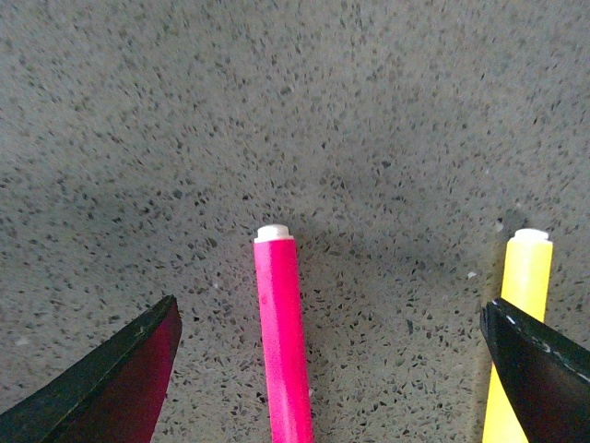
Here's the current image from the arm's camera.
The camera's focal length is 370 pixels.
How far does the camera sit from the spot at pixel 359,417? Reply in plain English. The range from the camera to the spot at pixel 359,417 is 5.3 inches.
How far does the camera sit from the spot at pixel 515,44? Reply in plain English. The range from the camera to the spot at pixel 515,44 is 5.9 inches.
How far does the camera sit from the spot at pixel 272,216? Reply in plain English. The range from the camera to the spot at pixel 272,216 is 5.5 inches.
